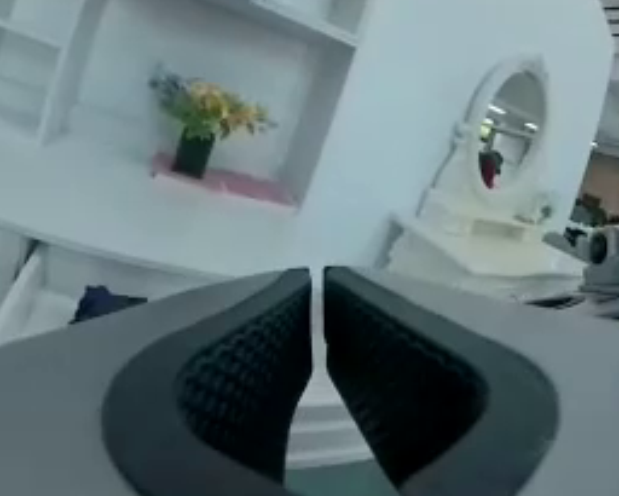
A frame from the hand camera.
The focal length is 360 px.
[request] How far is the spot at (385, 194) from me, looking through this camera? Tell me briefly.
[reply] Depth: 1.44 m.
[request] Say whether the spot at (35, 64) sits closer to the lens than the spot at (518, 257) does. True or false?
[reply] True.
[request] distance camera the spot at (511, 129)
Tell me briefly.
[reply] That's 1.57 m.
[request] From this vantage point, how far off is the spot at (603, 42)? Tell me briefly.
[reply] I'd say 1.63 m.
[request] For the spot at (530, 281) and the spot at (305, 165), how much farther from the camera is the first? Tell me briefly.
[reply] The spot at (530, 281) sits 0.25 m further back.
[request] What distance is there between the spot at (385, 194) and the spot at (305, 165)? Tell me briefly.
[reply] About 0.49 m apart.
[request] In three-dimensional space, how far apart are the spot at (530, 281) and the spot at (603, 42)? Tell me briefly.
[reply] It comes to 1.65 m.
